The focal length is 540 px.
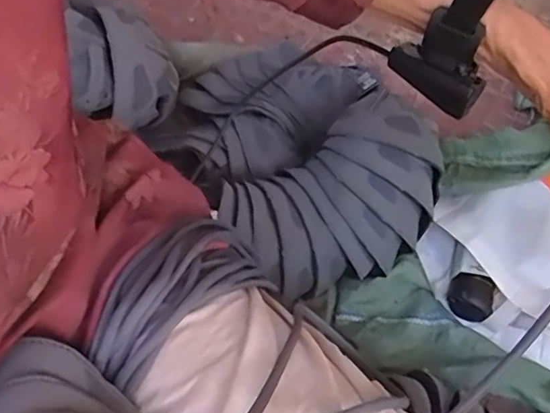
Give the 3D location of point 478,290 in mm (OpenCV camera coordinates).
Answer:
(278, 115, 724)

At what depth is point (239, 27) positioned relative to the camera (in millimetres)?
1017

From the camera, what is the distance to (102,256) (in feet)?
1.060

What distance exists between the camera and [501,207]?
2.464 ft

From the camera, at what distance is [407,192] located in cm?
66.4

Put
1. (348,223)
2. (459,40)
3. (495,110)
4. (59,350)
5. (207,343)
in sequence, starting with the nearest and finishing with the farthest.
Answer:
1. (59,350)
2. (207,343)
3. (459,40)
4. (348,223)
5. (495,110)

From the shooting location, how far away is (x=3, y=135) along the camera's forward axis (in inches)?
8.45

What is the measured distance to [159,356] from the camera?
306mm

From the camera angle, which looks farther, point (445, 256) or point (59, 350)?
point (445, 256)

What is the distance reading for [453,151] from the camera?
793 mm

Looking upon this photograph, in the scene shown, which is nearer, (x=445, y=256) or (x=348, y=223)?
(x=348, y=223)

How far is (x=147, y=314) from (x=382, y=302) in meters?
0.519

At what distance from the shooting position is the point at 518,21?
33.1 centimetres

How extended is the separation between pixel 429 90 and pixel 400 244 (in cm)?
32.8

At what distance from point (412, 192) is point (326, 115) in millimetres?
165

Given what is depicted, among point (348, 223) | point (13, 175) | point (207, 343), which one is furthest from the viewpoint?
point (348, 223)

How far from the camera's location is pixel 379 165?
65.6 centimetres

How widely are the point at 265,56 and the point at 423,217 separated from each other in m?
0.333

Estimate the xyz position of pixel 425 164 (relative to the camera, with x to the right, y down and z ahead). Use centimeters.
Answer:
(18.6, -5.2, 65.6)

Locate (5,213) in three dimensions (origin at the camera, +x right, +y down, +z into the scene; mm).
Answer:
(-106, 3, 221)

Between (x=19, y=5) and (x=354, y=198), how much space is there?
508 mm

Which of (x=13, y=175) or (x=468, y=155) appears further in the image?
(x=468, y=155)

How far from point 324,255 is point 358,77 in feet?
0.864
